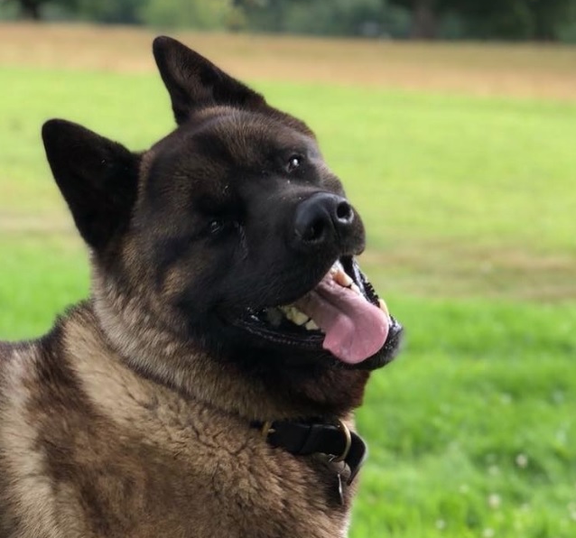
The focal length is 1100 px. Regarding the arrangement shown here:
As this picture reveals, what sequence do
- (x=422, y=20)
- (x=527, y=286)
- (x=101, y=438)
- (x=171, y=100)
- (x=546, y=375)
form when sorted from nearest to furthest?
(x=101, y=438), (x=171, y=100), (x=546, y=375), (x=527, y=286), (x=422, y=20)

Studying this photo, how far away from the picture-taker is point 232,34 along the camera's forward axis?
46.6m

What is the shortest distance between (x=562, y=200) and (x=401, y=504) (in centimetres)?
1087

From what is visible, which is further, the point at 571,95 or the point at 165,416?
the point at 571,95

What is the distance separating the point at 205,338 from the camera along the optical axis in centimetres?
280

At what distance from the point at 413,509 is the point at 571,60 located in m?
37.9

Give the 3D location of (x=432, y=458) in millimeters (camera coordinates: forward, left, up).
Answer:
(5354, -704, -924)

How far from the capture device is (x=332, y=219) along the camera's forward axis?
2.72m

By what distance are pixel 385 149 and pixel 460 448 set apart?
47.8 feet

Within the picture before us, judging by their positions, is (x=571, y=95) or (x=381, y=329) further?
(x=571, y=95)

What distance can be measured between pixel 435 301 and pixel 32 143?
37.7ft

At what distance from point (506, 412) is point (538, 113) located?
76.3 ft

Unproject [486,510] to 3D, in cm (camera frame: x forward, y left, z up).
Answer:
(461, -83, -102)

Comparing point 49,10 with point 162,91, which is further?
point 49,10

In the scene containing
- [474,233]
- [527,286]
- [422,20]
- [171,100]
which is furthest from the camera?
[422,20]

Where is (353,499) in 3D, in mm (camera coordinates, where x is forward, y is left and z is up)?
(2998, -179, -631)

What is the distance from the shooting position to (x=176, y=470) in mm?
2678

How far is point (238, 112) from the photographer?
3121 millimetres

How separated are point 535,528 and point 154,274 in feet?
7.51

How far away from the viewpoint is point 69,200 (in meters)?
2.86

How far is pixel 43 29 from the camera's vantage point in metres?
43.5

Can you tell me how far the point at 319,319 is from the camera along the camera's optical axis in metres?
2.92

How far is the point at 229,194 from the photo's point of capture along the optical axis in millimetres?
2856
